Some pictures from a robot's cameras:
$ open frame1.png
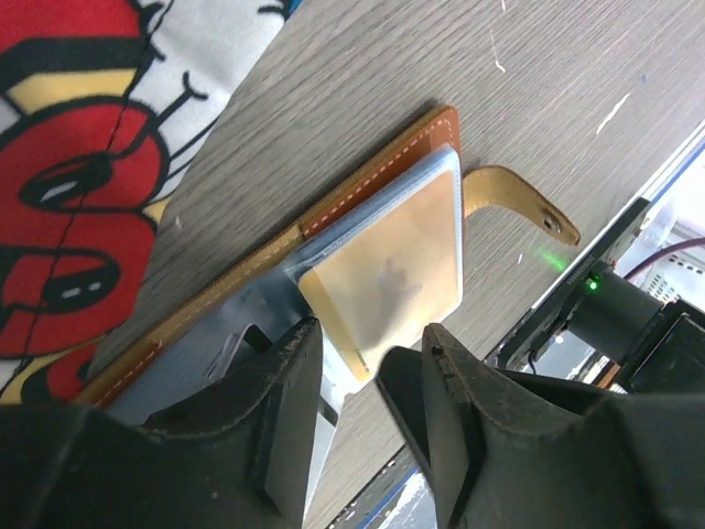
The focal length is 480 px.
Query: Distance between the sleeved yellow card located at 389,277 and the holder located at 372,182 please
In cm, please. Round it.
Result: 3 centimetres
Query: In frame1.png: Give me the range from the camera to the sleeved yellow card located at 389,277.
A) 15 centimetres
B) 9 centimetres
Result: A
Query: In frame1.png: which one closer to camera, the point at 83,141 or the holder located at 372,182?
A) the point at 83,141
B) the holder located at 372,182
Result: A
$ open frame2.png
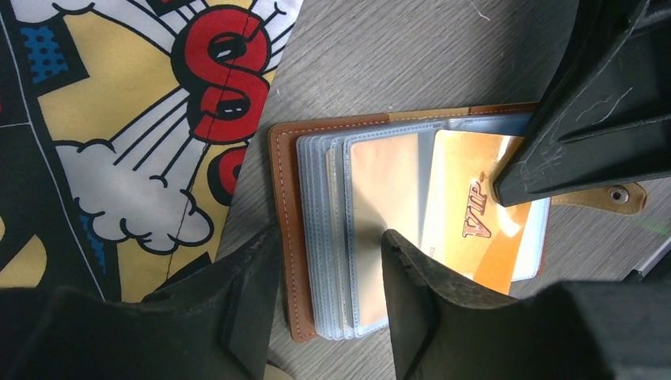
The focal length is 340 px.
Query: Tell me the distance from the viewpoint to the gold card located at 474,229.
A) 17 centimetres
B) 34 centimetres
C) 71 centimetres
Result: A
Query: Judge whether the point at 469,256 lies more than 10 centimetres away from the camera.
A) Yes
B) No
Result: A
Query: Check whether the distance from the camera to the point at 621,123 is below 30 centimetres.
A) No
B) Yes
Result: B
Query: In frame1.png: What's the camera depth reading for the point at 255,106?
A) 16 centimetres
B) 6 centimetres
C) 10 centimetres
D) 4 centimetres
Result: C
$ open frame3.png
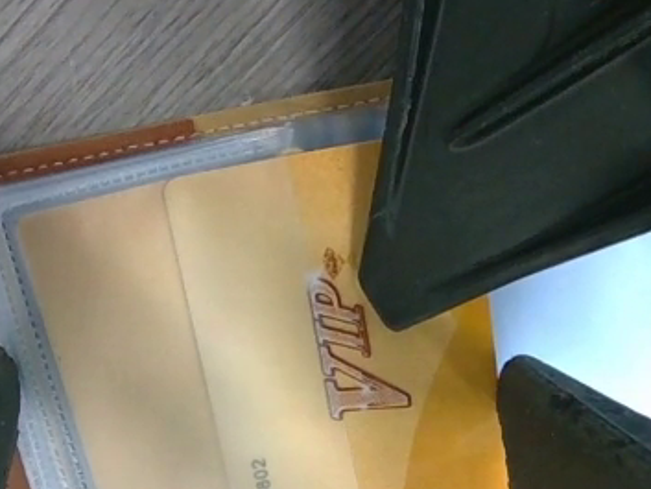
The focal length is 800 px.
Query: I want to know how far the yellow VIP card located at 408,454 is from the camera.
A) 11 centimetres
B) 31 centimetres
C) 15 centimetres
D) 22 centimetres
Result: C
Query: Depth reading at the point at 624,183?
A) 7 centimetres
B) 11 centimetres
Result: B
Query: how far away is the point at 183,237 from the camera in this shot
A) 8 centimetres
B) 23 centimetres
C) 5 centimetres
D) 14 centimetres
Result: D
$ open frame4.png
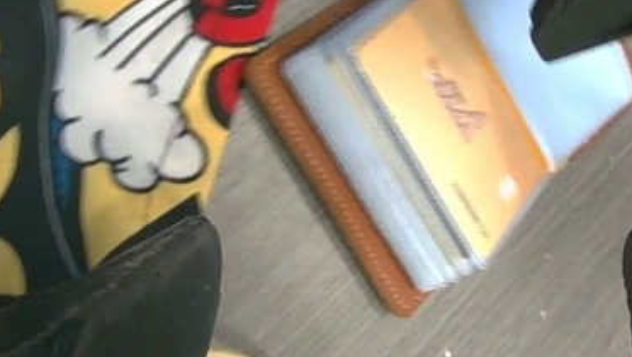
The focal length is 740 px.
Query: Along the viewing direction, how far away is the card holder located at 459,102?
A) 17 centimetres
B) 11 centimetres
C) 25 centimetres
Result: C
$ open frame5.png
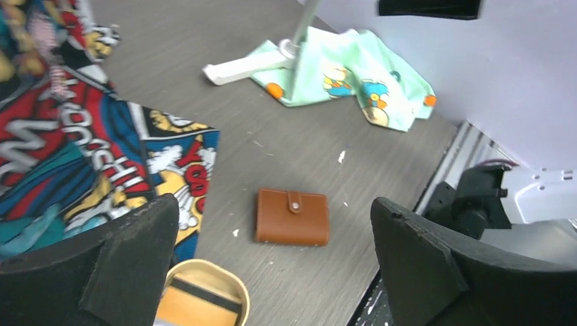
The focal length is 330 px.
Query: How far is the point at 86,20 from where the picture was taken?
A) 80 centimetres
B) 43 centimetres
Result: B
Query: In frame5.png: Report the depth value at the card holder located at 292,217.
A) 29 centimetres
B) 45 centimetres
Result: B
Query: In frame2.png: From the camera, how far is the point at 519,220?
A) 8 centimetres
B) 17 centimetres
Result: B
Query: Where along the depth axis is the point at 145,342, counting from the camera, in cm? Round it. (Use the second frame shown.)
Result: 5 centimetres
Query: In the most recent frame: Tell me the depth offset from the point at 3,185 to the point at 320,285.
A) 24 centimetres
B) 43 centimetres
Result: A
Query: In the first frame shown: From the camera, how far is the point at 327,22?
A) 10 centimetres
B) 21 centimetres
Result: A
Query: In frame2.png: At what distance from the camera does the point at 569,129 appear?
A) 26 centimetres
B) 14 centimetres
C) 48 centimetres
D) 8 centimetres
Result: B
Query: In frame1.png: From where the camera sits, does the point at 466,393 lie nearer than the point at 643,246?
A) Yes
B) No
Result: A
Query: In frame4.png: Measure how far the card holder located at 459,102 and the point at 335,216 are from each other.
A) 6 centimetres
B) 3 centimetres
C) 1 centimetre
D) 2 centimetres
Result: A
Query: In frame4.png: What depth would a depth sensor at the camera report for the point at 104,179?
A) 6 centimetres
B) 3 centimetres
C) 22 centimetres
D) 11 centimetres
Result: C
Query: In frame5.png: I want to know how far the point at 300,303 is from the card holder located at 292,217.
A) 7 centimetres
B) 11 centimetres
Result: B
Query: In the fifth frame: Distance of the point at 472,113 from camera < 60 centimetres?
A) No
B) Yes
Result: A
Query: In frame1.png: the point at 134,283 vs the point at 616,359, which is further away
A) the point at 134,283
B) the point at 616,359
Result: B
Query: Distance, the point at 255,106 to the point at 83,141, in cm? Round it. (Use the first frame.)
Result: 3 centimetres
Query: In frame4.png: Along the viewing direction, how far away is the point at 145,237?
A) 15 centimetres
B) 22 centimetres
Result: B
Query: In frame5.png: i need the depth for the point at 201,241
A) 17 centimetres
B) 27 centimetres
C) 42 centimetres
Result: C
